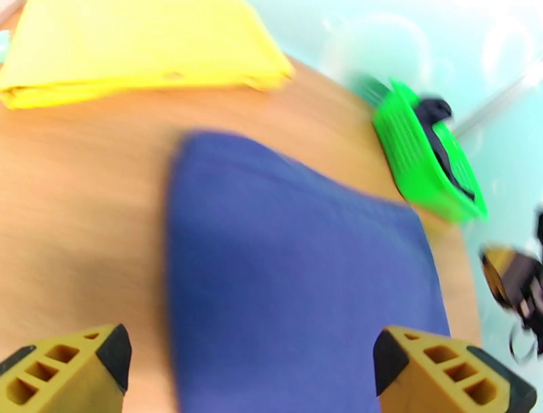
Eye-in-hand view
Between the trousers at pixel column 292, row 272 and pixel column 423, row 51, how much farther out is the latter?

That's about 24.2 cm.

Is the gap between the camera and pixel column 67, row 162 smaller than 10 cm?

nope

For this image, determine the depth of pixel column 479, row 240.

Around 59.6 cm.

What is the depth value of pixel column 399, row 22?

Roughly 41.8 cm from the viewpoint.

